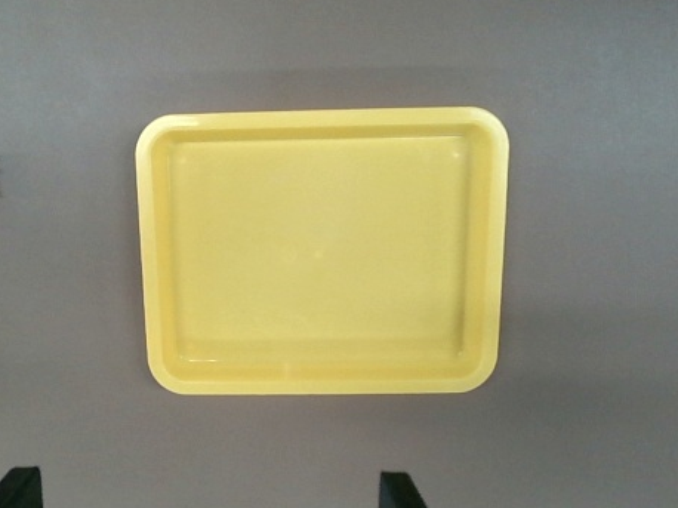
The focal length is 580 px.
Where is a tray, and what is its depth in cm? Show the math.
Pixel: (321, 245)
Endpoints: (142, 255), (502, 248)
Size in the image = √((502 - 142)² + (255 - 248)²) = 360 px
Real size ≈ 33.1 cm
Distance from the camera = focal length × real size / size in the image = 580 × 33.1 / 360 = 53.3 cm
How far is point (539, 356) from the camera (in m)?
0.562
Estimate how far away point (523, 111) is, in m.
0.522
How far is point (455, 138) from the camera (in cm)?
52.9
